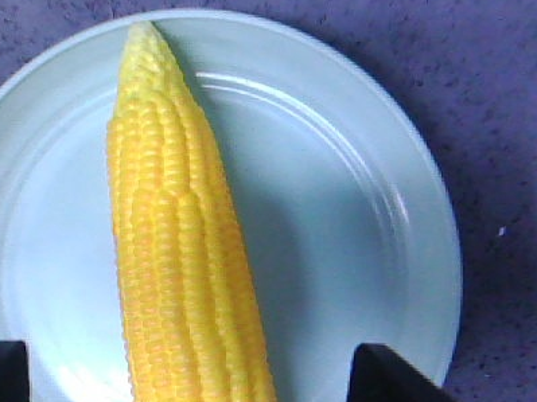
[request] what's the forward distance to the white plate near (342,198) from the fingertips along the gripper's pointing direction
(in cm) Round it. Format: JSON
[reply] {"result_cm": 14}
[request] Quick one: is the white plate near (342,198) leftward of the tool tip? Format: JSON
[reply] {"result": false}
